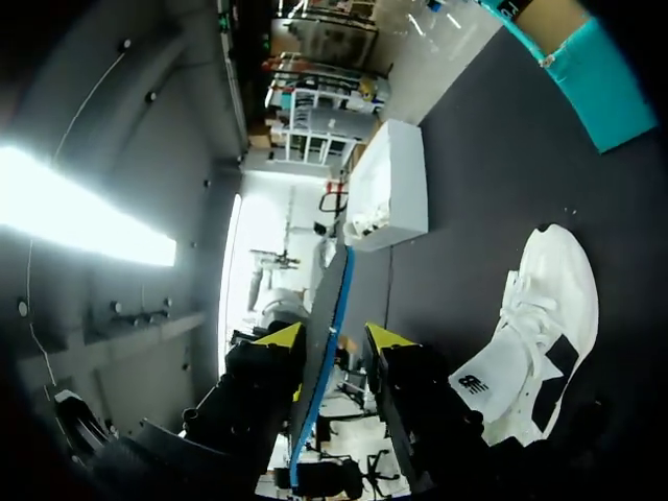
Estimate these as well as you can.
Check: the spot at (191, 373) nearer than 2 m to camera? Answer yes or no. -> no
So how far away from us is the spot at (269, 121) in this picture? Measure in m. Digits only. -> 3.82
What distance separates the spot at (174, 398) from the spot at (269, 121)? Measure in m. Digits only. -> 5.93
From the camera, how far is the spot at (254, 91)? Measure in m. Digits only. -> 4.18
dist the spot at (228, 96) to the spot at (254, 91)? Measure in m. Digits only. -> 1.24
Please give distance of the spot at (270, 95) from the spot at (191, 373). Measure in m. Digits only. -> 6.97
